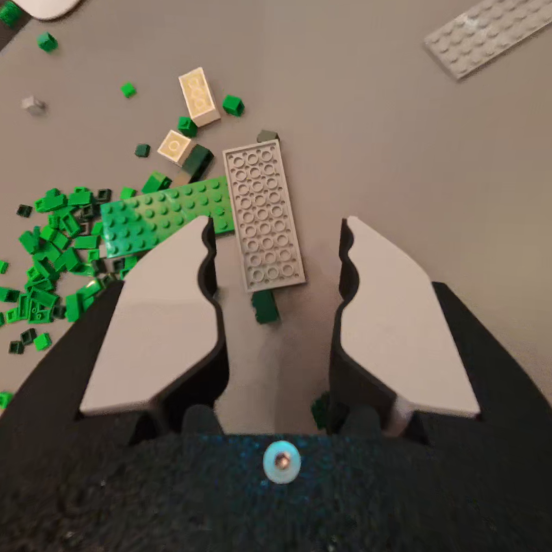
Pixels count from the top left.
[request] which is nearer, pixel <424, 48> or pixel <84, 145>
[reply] Pixel <424, 48>.
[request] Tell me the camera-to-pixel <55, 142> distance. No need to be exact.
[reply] Roughly 22 cm.
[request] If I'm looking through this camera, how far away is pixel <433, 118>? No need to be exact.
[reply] Roughly 16 cm.
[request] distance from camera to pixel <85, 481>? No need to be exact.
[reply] Roughly 5 cm.
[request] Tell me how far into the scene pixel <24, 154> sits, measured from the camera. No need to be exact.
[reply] Roughly 22 cm.
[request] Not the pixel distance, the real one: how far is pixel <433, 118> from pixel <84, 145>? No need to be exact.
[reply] Roughly 22 cm.
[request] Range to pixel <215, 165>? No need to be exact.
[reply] Roughly 19 cm.
